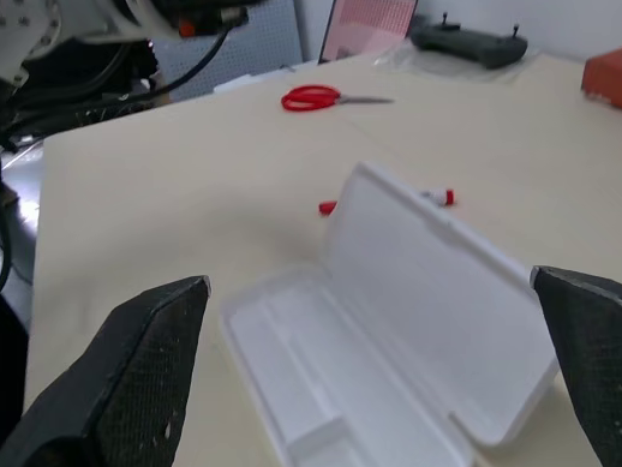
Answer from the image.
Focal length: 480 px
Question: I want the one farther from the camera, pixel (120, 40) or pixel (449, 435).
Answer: Farther: pixel (120, 40)

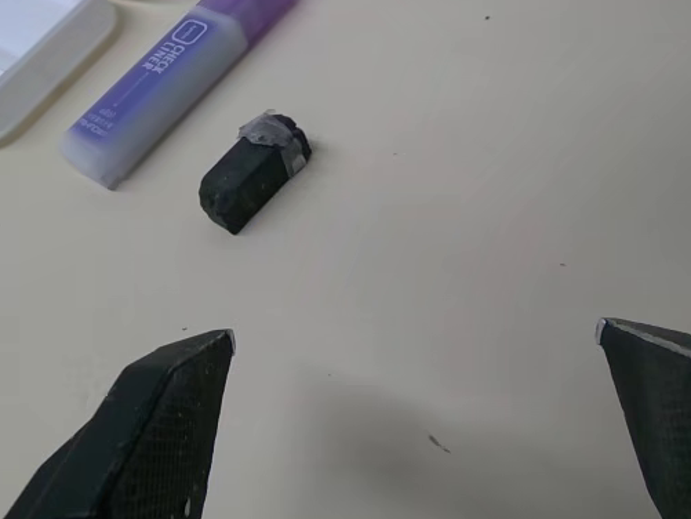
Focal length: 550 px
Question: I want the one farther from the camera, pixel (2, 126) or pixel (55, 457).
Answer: Farther: pixel (2, 126)

